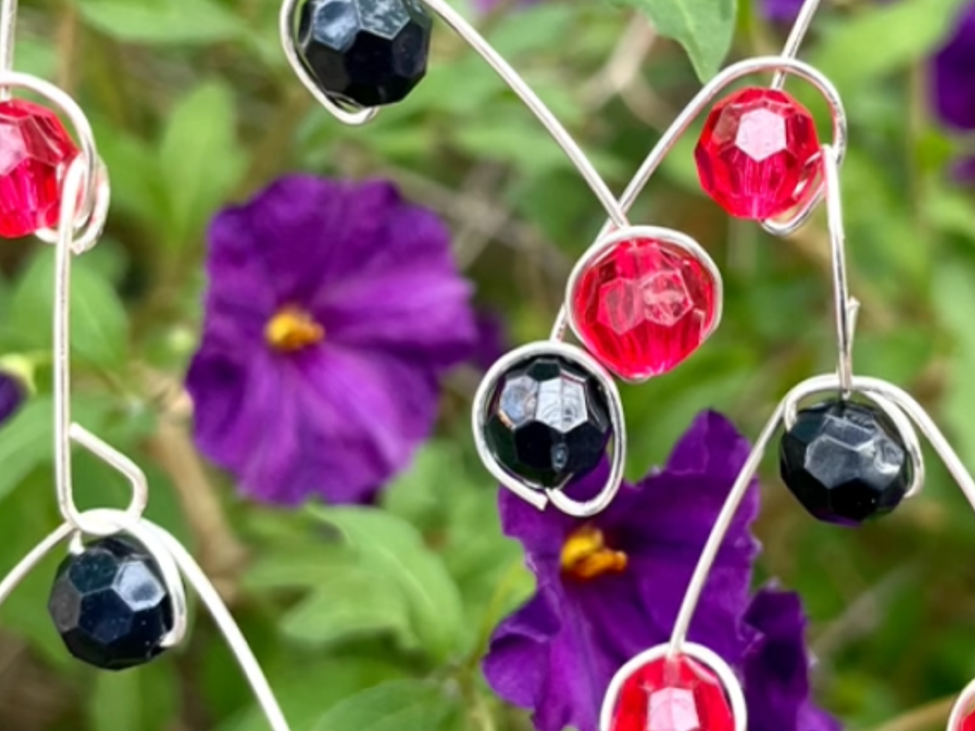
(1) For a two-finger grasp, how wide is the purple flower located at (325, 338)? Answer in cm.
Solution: 2.2 centimeters
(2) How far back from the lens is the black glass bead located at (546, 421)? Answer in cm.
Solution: 12.9 centimeters
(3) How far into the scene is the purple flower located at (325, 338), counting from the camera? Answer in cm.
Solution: 20.4 centimeters
